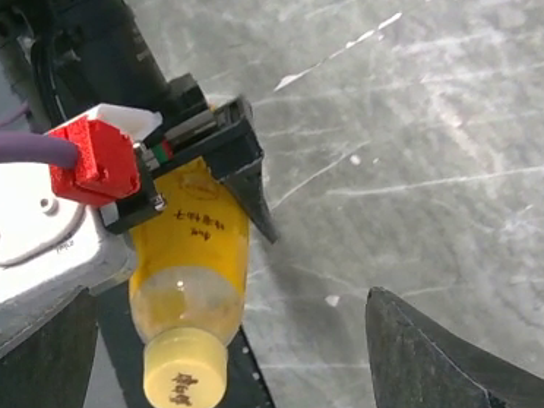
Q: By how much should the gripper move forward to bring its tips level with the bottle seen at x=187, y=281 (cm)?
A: 5.0 centimetres ahead.
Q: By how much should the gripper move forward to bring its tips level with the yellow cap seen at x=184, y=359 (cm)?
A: 1.3 centimetres ahead.
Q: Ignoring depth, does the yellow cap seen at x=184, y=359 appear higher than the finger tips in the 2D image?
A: No.
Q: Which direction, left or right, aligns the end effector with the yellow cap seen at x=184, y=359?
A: left
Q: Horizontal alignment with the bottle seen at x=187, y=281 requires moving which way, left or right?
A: Left for the bottle seen at x=187, y=281.
